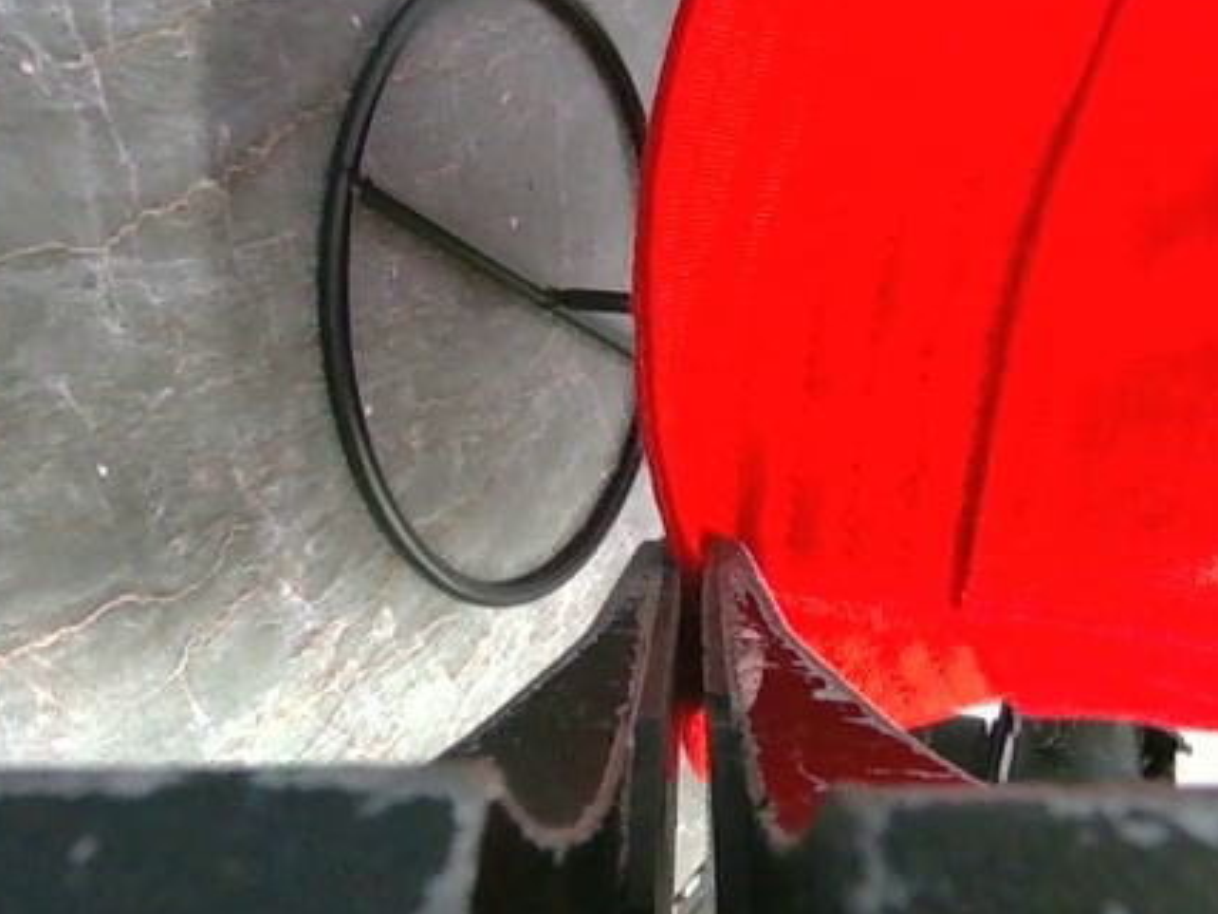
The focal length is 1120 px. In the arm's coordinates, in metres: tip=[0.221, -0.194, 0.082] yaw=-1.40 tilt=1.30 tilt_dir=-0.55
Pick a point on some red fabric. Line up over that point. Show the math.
Red fabric: pixel (1145, 220)
Where the gripper would land: (239, 524)
Gap right in the image ≈ 0.046 m
Gap up in the image ≈ 0.047 m
Image right, in the arm's axes = (cos(yaw), sin(yaw)) = (cos(-1.40), sin(-1.40)) = (0.170, -0.985)
Image up, in the arm's axes = (-sin(yaw), cos(yaw)) = (0.985, 0.170)
Move = gap right * image right + gap up * image up = 0.046 * (0.170, -0.985) + 0.047 * (0.985, 0.170) = (0.054, -0.037) m
New position = tip + move = (0.221, -0.194) + (0.054, -0.037) = (0.275, -0.231) m
Length of the move = sqrt(0.054^2 + (-0.037)^2) = 0.065 m
Lined up before the move (within 0.02 m)? 0.065 >= 0.02, so no
